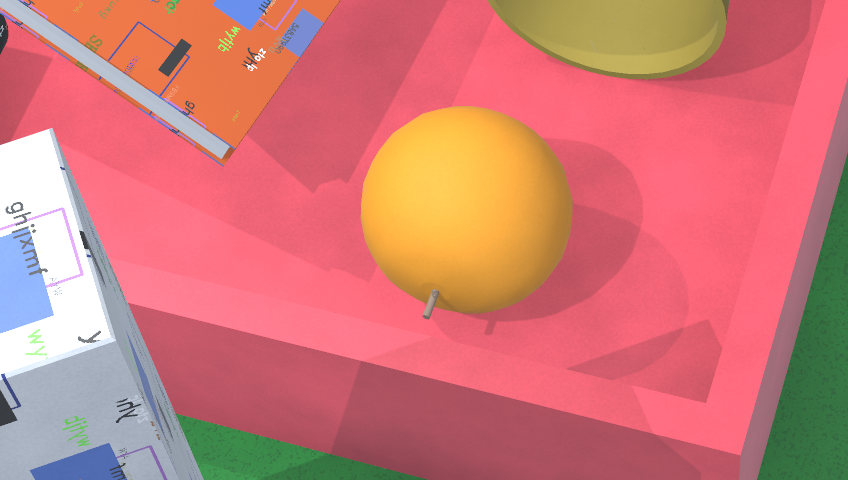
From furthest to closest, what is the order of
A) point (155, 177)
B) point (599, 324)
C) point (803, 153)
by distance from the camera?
point (155, 177) > point (599, 324) > point (803, 153)

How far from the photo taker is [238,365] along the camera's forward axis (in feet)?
2.228

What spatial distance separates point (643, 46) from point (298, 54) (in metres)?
0.133

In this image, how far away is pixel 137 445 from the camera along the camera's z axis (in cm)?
46.3

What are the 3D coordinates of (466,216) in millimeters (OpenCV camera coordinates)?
(14, -7, 680)

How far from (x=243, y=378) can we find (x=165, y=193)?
4.47 inches

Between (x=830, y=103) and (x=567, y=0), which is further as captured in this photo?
(x=567, y=0)

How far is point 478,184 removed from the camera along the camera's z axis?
26.82 inches

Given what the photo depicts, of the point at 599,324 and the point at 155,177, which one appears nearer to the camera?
the point at 599,324

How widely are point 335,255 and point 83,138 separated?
0.111 m

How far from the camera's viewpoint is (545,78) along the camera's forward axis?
2.576 ft

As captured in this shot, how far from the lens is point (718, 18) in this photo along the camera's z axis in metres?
0.733

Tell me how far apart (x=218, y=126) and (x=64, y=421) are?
272 millimetres

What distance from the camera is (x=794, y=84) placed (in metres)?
0.773

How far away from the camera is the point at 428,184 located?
68.3 cm

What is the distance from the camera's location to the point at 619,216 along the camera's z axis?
750 millimetres

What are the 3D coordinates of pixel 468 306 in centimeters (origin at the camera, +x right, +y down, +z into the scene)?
(1.5, 2.2, 70.5)

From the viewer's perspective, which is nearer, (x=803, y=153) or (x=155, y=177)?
(x=803, y=153)

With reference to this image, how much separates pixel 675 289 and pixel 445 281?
0.088 metres

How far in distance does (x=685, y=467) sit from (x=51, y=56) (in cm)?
31.5

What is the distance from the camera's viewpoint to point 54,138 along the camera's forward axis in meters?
0.455

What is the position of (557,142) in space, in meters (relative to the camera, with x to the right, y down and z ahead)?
(0.048, -0.035, 0.770)

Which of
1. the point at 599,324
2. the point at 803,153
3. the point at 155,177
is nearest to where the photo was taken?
the point at 803,153
